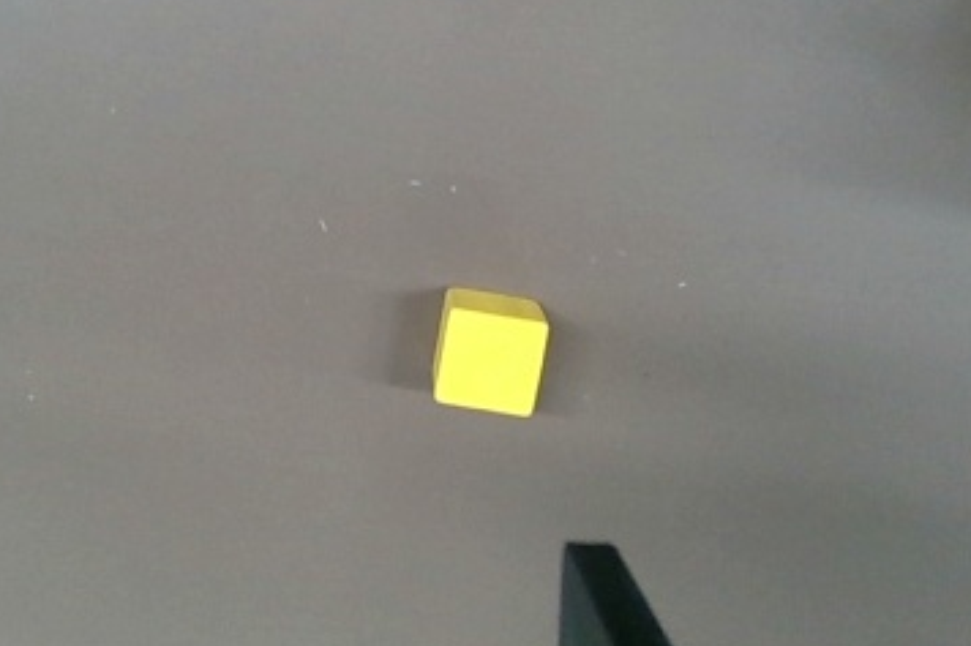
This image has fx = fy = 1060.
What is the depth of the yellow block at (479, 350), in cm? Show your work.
Real span ≈ 5.6 cm
Endpoints: (434, 343), (547, 361)
Apparent span = √((547 − 434)² + (361 − 343)²) = 114 px
Distance from the camera = focal length × real span / apparent span = 1060 × 5.6 / 114 = 52.1 cm
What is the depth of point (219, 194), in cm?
57.0
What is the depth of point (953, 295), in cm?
54.7
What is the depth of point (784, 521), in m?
0.570
